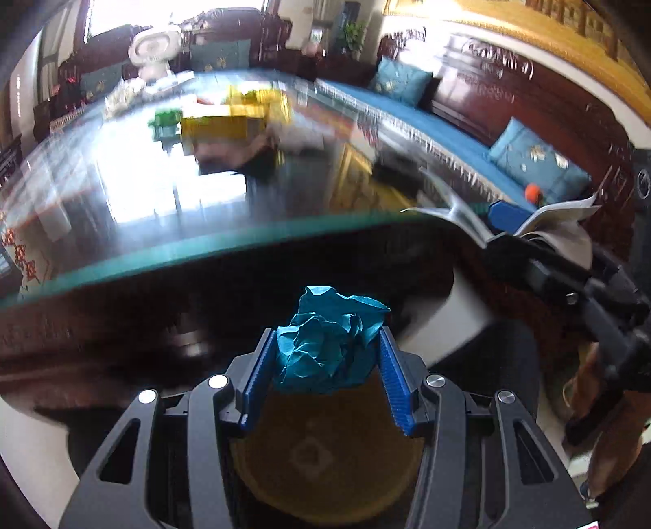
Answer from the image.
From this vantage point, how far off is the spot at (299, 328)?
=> 102 mm
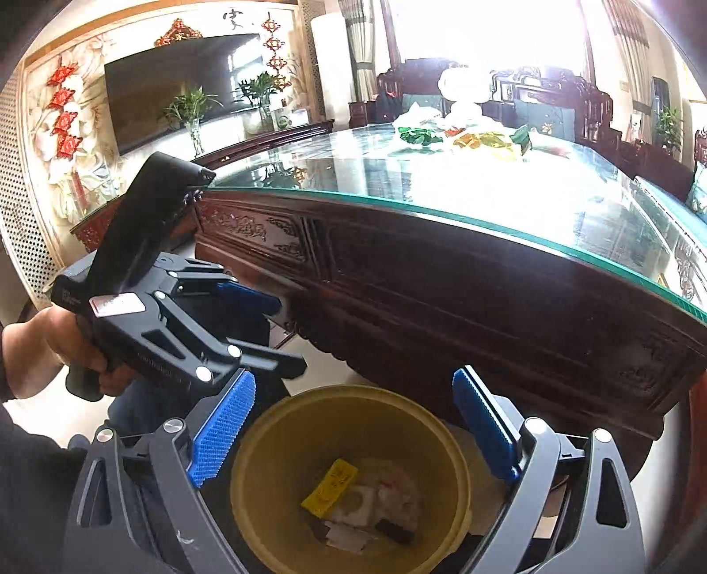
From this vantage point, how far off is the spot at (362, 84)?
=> 2149 mm
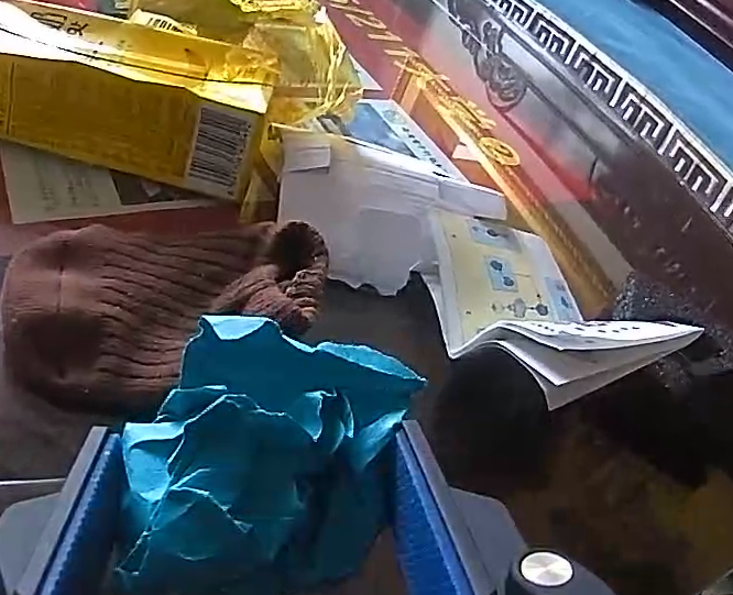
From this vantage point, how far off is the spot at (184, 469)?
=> 99 mm
